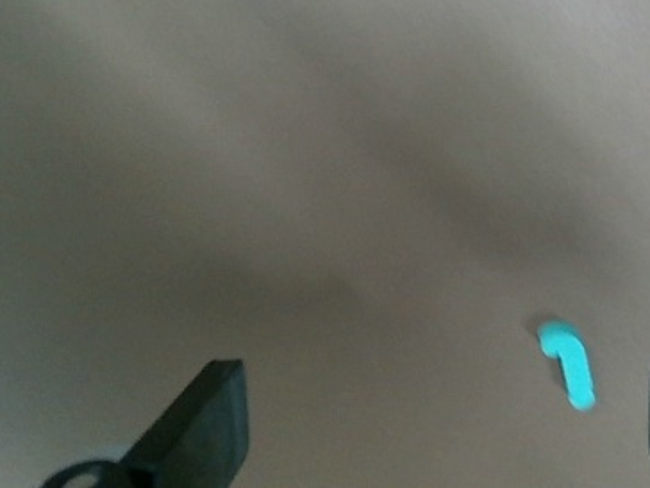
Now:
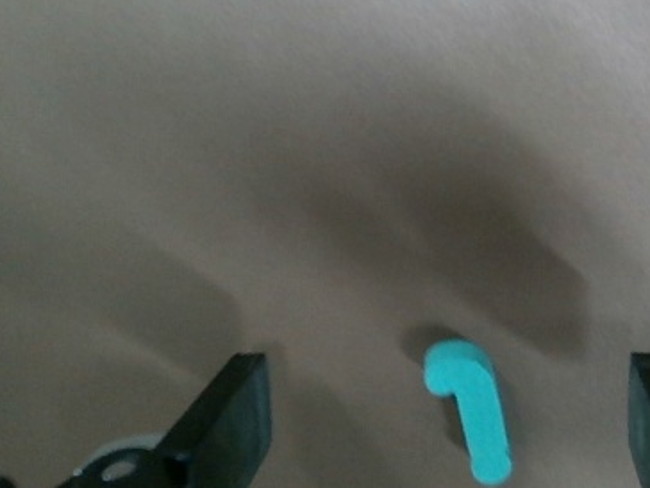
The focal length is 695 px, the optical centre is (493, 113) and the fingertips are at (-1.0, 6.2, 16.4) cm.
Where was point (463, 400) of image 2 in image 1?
[565, 360]
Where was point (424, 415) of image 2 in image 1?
[540, 368]
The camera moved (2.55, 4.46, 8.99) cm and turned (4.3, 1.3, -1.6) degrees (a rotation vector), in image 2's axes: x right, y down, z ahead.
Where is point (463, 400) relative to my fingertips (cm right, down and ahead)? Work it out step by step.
In image 1: (565, 360)
Lens distortion: small
With the camera's turn undone = (565, 360) rotated by (-4.3, -1.3, 1.6) degrees = (543, 422)
Parallax in x = 543 - 463 = 80 px
Pixels from centre = 543 - 493 = 50 px
Depth = (focal length * move right - pixels from centre * move ahead) / parallax = (695 * 2.55 - 50 * 8.99) / 80 = (1772.25 - 449.5) / 80 = 1322.75 / 80 = 16.5 cm
Right of the camera = (x - centre x) * depth / focal length = (463 - 493) * 16.5 / 695 = -0.7 cm
Down from the camera = (y - centre y) * depth / focal length = (400 - 113) * 16.5 / 695 = 6.8 cm
From the fingertips = (right, down, depth) - fingertips = (-0.7, 6.8, 16.5) - (-1.0, 6.2, 16.4) = (0.3, 0.6, 0.1) cm
Would the fingertips close on that exact spot? yes
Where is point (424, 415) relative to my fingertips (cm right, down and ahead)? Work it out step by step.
In image 1: (540, 368)
Lens distortion: small
With the camera's turn undone = (540, 368) rotated by (-4.3, -1.3, 1.6) degrees = (517, 430)
Parallax in x = 517 - 424 = 93 px
Pixels from centre = 517 - 493 = 24 px
Depth = (focal length * move right - pixels from centre * move ahead) / parallax = (695 * 2.55 - 24 * 8.99) / 93 = (1772.25 - 215.76) / 93 = 1556.49 / 93 = 16.7 cm
Right of the camera = (x - centre x) * depth / focal length = (424 - 493) * 16.7 / 695 = -1.7 cm
Down from the camera = (y - centre y) * depth / focal length = (415 - 113) * 16.7 / 695 = 7.3 cm
From the fingertips = (right, down, depth) - fingertips = (-1.7, 7.3, 16.7) - (-1.0, 6.2, 16.4) = (-0.7, 1.1, 0.3) cm
Would the fingertips close on that exact spot? maybe
